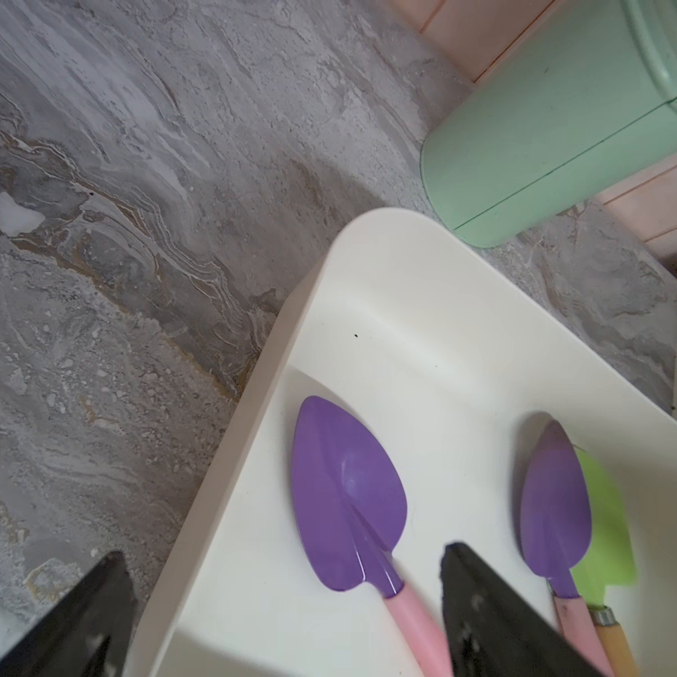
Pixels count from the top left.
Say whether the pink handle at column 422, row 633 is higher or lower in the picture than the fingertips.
In the picture, the pink handle at column 422, row 633 appears lower than the fingertips.

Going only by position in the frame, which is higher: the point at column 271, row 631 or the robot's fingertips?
The robot's fingertips are higher in the frame.

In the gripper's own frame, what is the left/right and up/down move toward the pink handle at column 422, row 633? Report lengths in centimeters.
Shift 7.6 cm to the right and 14.2 cm down.

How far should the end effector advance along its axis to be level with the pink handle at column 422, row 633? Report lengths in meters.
That'd be 0.059 m.

